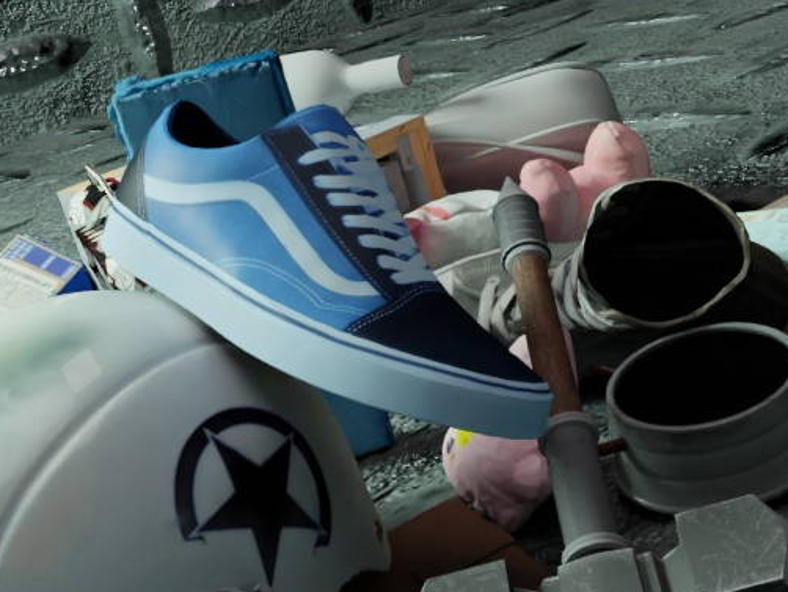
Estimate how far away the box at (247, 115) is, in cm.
76.6
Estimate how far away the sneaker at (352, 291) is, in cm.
59.5
